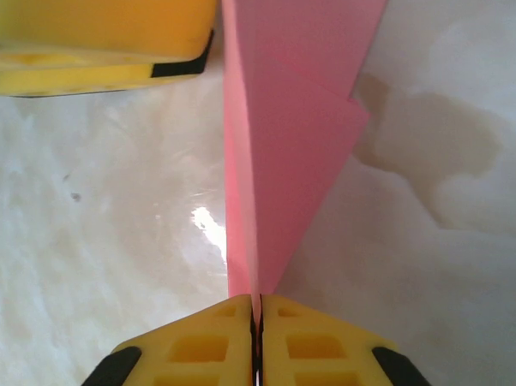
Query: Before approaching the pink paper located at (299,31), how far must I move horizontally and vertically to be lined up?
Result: right by 1.2 cm / up by 7.0 cm
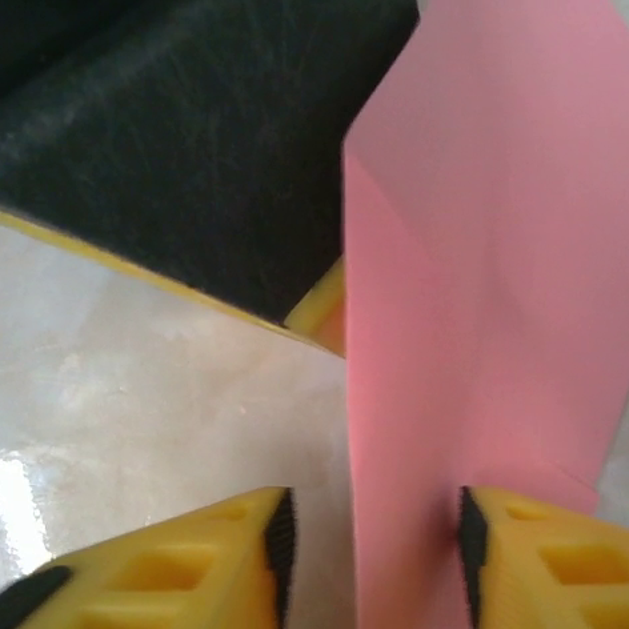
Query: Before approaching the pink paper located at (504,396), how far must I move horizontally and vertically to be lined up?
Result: right by 2.9 cm / up by 0.2 cm
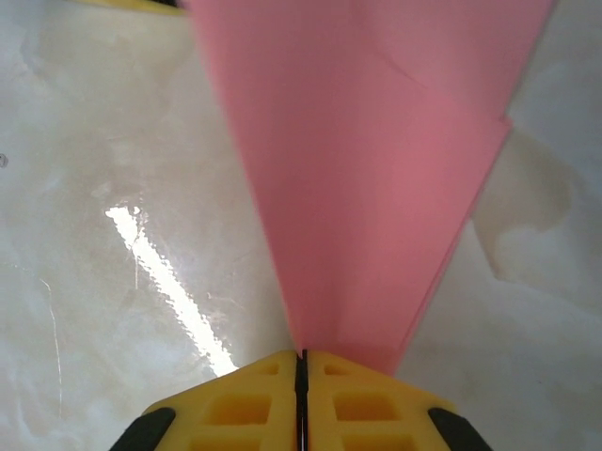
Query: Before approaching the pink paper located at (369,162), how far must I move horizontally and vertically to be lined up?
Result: right by 1.6 cm / up by 4.8 cm
